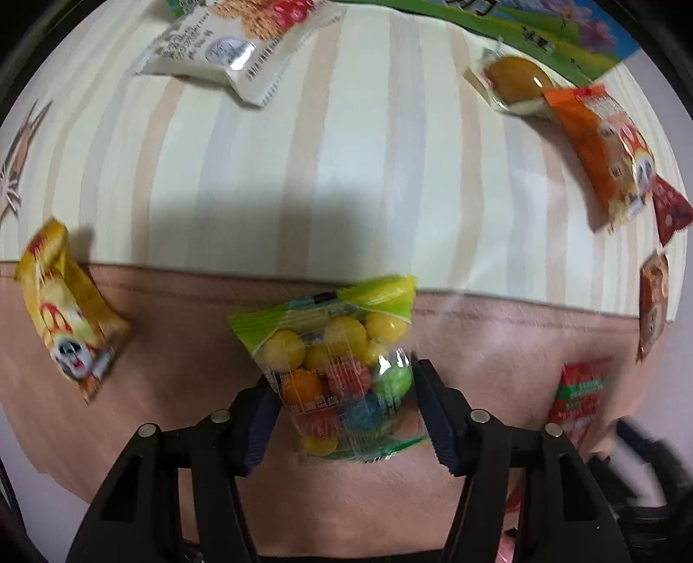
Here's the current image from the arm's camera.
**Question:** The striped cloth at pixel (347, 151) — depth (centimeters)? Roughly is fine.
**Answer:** ~11 centimeters

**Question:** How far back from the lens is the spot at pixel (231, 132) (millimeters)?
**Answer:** ~100 millimeters

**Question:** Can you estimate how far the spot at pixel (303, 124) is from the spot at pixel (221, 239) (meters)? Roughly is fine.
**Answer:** ~0.06 meters

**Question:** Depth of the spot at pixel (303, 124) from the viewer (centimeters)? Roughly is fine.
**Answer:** ~10 centimeters

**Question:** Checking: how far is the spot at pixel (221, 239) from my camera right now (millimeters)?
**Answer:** ~107 millimeters

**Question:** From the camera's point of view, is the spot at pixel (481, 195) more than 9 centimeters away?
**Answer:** yes

